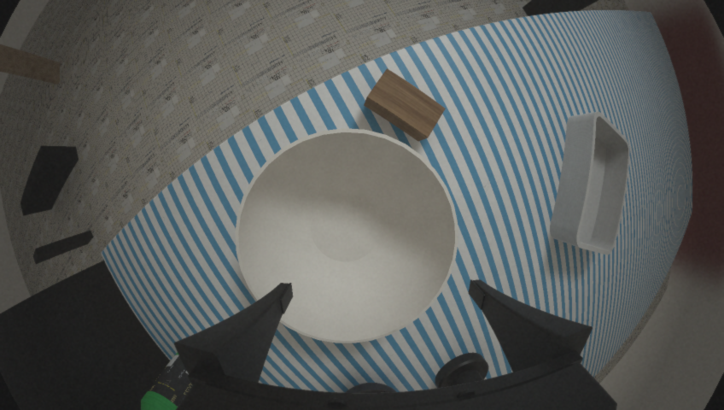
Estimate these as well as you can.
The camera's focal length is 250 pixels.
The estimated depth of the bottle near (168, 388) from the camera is 7.5 inches.
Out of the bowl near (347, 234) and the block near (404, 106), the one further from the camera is the bowl.
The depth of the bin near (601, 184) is 11.8 inches.
